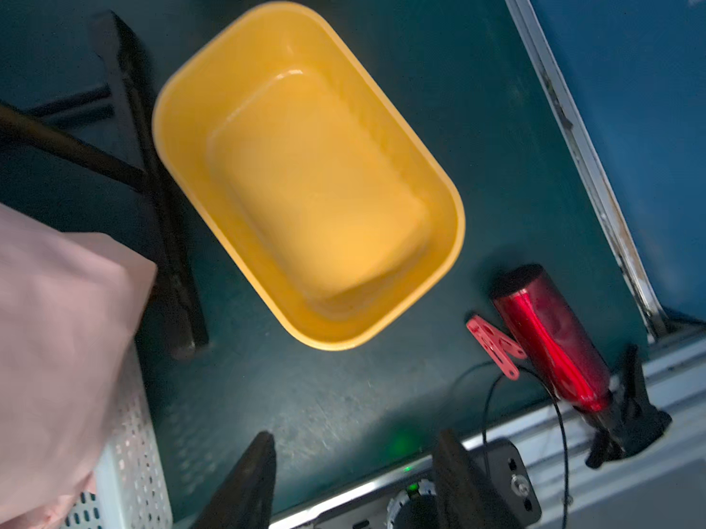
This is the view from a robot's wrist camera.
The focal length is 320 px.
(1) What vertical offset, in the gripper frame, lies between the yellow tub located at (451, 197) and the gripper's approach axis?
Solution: Up by 23 mm
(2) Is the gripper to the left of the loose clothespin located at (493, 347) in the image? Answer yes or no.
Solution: Yes
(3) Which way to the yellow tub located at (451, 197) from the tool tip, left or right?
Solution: Right
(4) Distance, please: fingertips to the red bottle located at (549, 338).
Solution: 240 mm
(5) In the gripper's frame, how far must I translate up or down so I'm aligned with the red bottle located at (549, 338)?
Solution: Down by 78 mm
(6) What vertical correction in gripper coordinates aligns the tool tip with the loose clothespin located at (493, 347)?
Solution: Down by 108 mm
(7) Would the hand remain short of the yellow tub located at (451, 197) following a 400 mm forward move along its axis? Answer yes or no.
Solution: No
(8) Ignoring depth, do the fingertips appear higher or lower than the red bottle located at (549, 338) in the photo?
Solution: Lower
